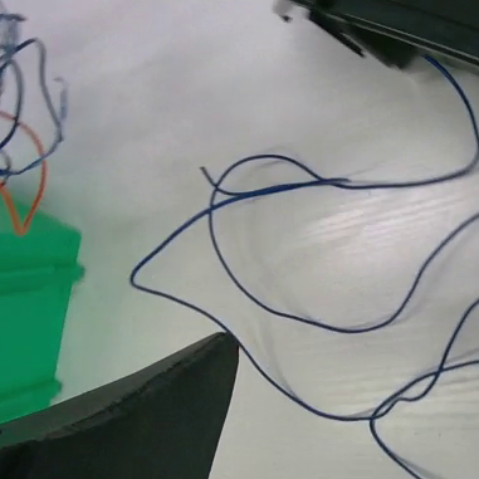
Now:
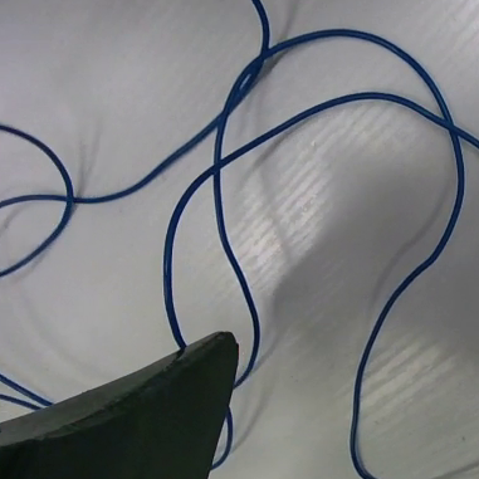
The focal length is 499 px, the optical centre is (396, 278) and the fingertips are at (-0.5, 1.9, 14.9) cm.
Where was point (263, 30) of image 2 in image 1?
[477, 150]
